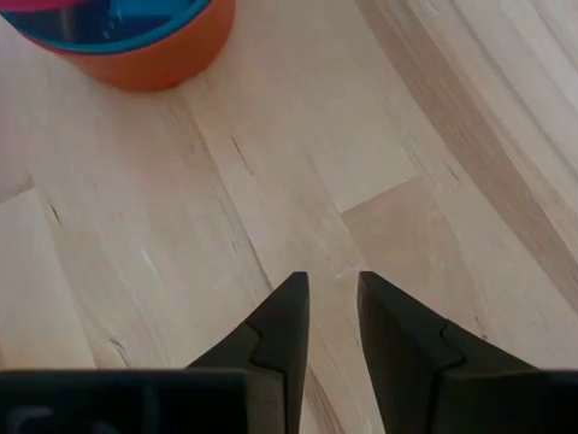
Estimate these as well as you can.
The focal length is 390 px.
Give me the depth of the orange bowl near 149,54.
Answer:
Approx. 18.3 centimetres.
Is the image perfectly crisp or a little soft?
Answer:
A little soft
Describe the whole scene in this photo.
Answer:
A dark gripper points in from the bottom edge over a pale wooden surface made of joined boards. In the top-left corner, colourful round containers in orange, blue and pink sit together, partly cut off by the frame. The rest of the surface is mostly clear.
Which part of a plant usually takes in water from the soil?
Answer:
The roots usually take in water from the soil.
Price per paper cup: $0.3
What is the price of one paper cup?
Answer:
$0.3
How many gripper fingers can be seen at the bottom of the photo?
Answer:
Two
